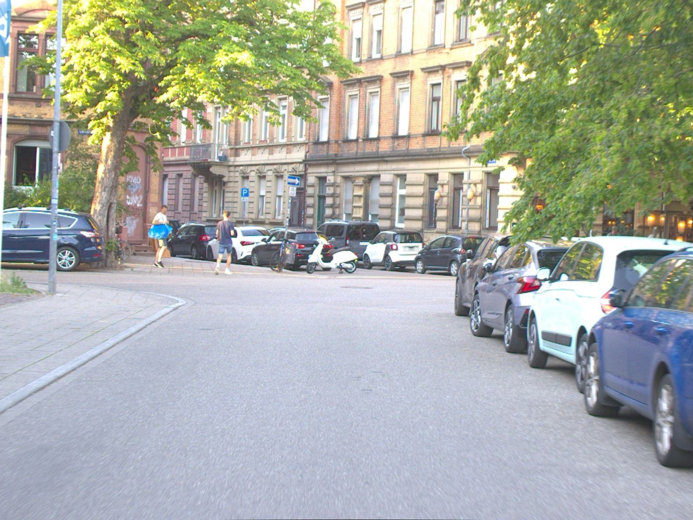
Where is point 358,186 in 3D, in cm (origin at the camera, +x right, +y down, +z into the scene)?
(56, -333, 6811)

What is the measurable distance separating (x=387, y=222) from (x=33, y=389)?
52.2m

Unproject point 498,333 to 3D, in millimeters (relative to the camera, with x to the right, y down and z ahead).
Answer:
(2166, 1038, 21173)

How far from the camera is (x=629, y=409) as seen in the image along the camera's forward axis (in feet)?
40.4

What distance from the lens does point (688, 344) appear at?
9.78 metres

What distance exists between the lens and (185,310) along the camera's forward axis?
25.3 m

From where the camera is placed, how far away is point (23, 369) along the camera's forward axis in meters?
14.8

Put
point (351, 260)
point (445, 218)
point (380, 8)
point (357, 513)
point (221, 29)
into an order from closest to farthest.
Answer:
point (357, 513) < point (221, 29) < point (351, 260) < point (445, 218) < point (380, 8)

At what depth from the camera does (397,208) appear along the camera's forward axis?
64013 mm

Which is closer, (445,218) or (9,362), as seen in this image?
(9,362)

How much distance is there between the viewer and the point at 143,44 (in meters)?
41.6

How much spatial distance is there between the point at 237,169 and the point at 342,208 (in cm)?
1266

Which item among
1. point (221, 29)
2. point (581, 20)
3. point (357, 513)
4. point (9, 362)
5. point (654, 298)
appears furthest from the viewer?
point (221, 29)

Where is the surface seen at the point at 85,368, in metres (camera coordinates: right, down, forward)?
(-2.69, 1.12, 15.31)

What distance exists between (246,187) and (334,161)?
1127 cm

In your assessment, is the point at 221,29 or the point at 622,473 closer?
the point at 622,473

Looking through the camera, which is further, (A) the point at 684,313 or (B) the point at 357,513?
(A) the point at 684,313

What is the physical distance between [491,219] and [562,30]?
3755 cm

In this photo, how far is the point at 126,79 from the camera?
3901 centimetres

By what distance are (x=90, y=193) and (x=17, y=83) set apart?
8898 millimetres

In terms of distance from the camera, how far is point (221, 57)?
130 feet

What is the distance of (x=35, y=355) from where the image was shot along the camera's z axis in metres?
16.5

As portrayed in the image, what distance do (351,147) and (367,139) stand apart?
1680 mm
